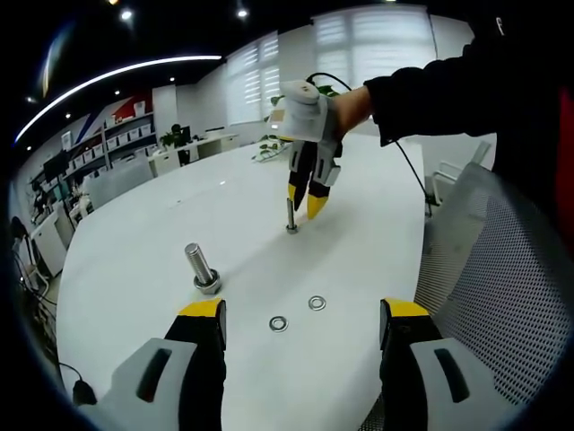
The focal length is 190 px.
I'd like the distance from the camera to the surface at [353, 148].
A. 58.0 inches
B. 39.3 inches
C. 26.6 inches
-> B
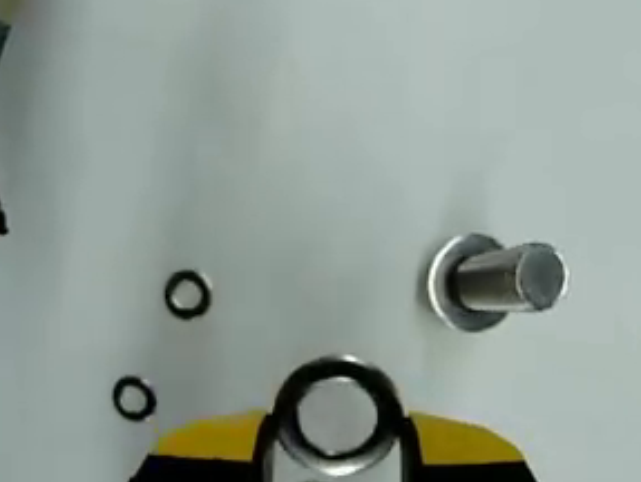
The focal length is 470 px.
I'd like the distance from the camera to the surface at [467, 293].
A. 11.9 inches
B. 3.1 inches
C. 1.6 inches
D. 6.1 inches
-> D
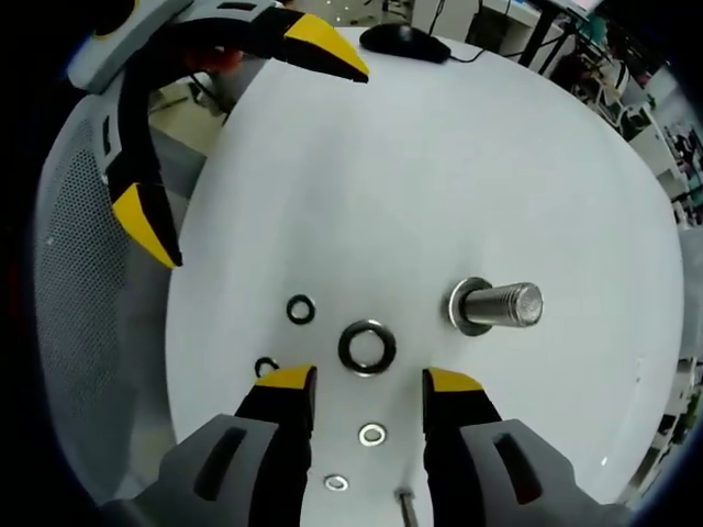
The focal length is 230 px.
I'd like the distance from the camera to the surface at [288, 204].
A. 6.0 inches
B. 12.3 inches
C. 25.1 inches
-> A
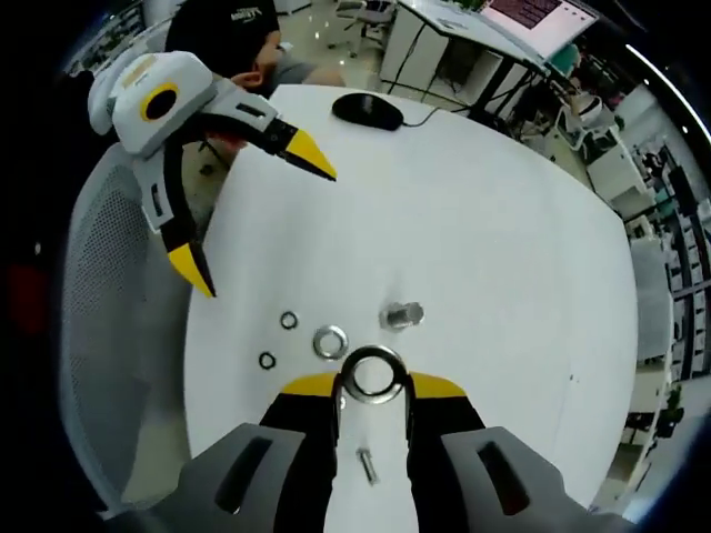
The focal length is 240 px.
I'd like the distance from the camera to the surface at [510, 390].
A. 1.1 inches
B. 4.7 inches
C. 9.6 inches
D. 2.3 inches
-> C
